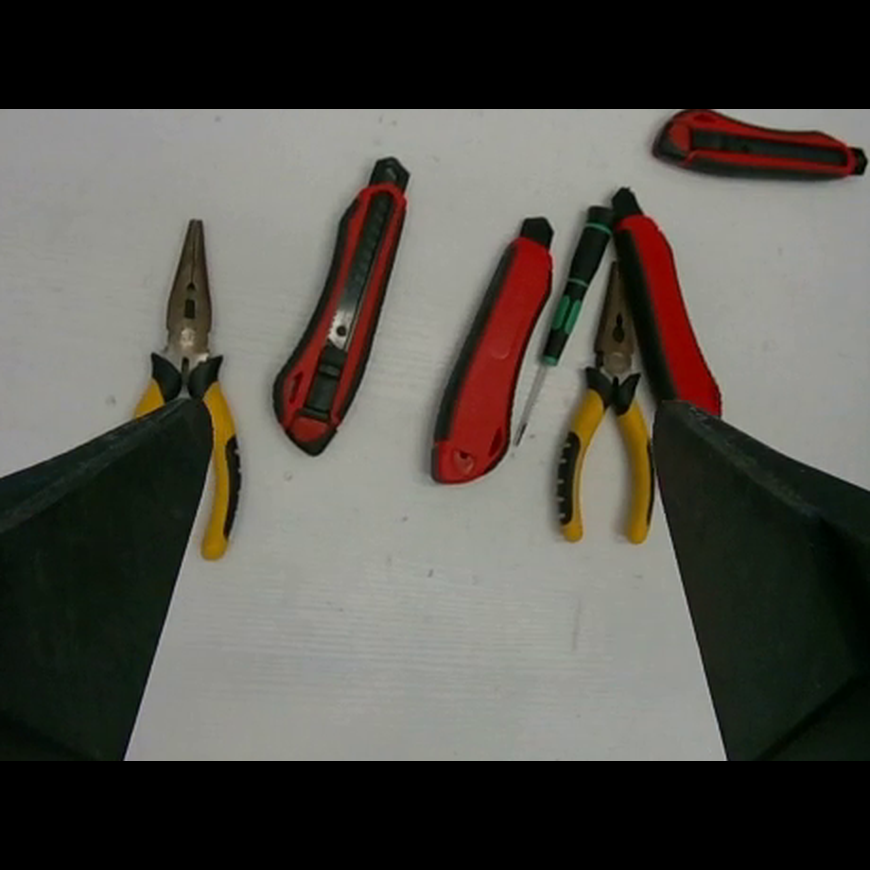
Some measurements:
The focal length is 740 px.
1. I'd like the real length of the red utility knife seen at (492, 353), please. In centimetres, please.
15.2 cm
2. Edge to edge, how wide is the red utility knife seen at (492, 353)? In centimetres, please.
3.2 cm
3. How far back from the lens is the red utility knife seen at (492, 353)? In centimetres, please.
38.8 cm
